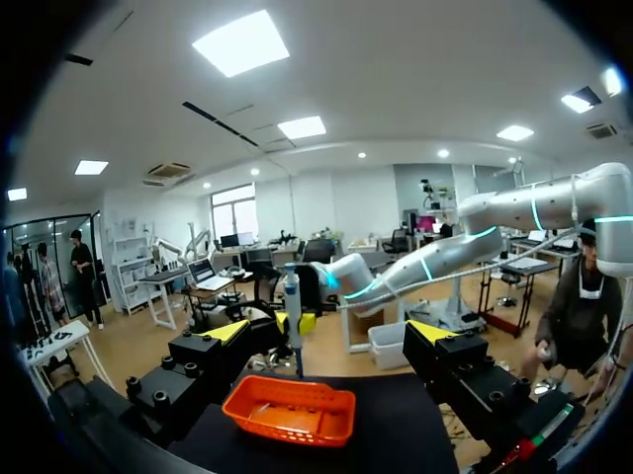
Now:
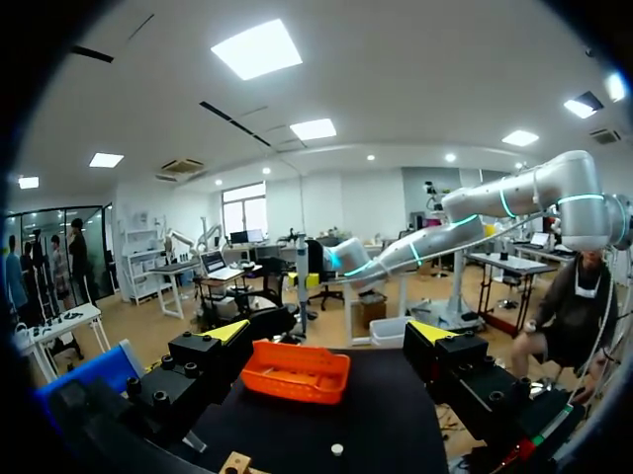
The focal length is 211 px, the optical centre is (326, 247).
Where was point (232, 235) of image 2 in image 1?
[223, 239]
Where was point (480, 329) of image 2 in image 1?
[481, 330]
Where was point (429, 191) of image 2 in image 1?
[426, 189]
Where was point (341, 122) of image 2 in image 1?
[331, 120]
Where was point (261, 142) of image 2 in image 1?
[248, 143]
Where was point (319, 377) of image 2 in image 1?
[321, 414]
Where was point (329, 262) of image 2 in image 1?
[326, 285]
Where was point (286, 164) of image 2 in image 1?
[274, 164]
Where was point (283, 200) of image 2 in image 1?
[273, 202]
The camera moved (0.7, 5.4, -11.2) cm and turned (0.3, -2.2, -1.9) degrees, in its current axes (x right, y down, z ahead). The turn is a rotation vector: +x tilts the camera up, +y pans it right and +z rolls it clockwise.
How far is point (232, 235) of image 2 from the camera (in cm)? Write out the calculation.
Same point in image 1: (223, 239)
Lens distortion: too large to triangulate
Depth by eye ≈ 573.5 cm
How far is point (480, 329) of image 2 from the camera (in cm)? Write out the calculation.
Same point in image 1: (481, 330)
Lens distortion: too large to triangulate
Depth by eye ≈ 167.2 cm
